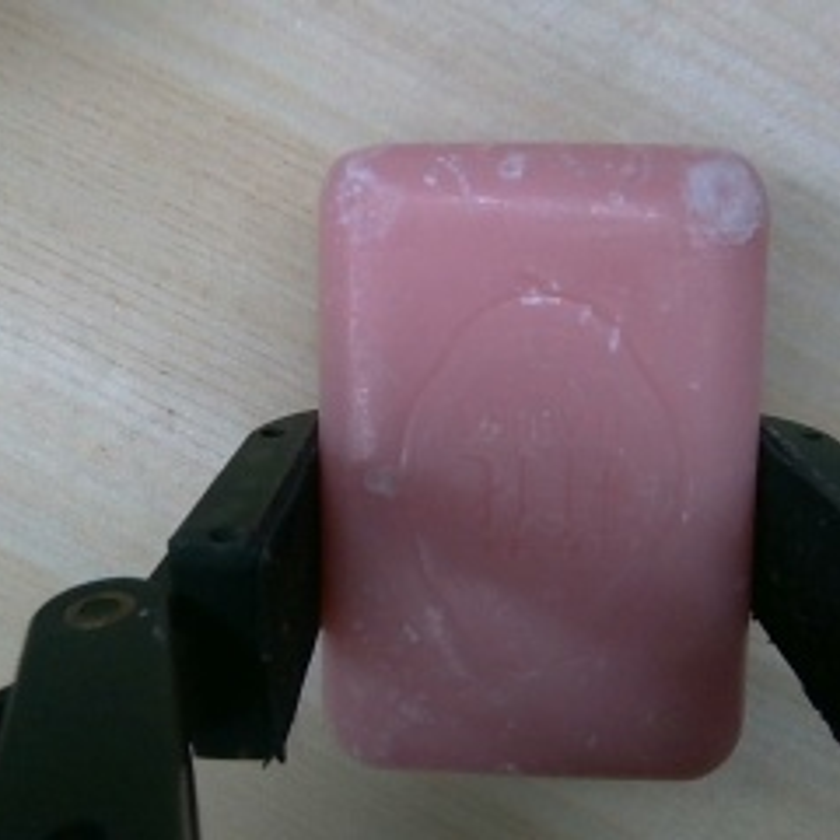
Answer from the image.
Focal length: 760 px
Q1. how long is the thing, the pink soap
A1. close to 2.7 inches

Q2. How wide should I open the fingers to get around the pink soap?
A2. Approximately 1.9 inches.

